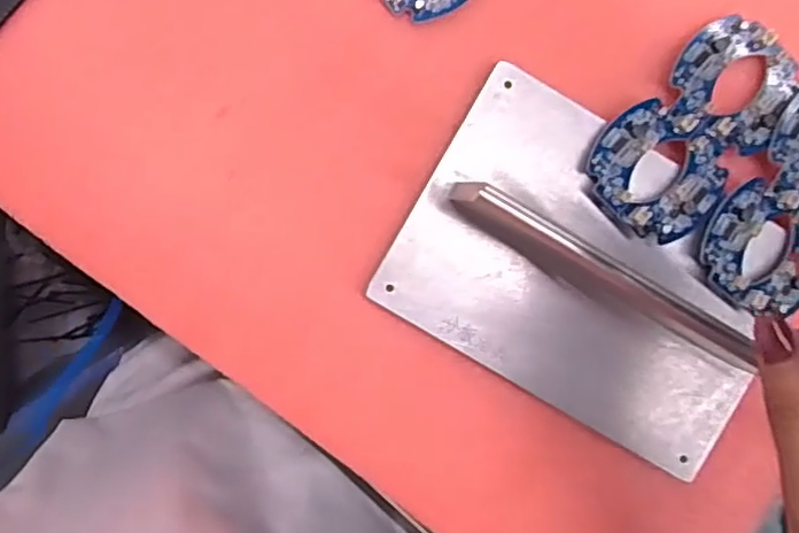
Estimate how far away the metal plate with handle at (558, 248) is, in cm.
35.0
